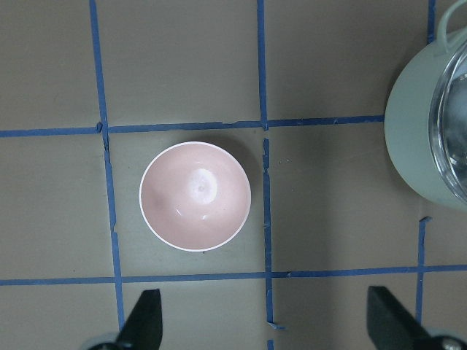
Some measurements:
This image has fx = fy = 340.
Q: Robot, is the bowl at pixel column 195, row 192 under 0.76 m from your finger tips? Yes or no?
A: yes
